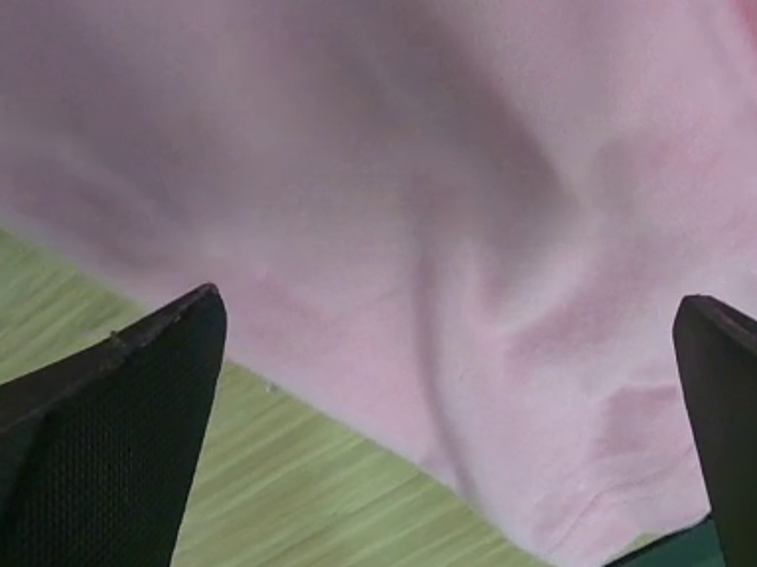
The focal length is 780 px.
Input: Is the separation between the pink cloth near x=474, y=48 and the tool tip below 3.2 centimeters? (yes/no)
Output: No
